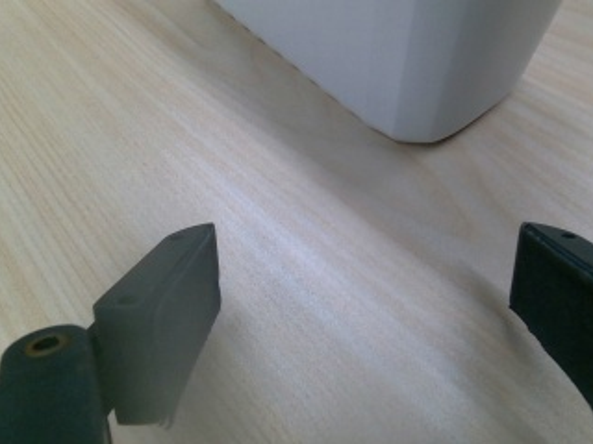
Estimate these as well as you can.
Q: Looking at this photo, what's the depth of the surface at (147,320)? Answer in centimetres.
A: 6.5
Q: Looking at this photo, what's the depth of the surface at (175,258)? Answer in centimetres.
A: 8.0
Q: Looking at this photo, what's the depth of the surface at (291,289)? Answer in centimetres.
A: 11.4
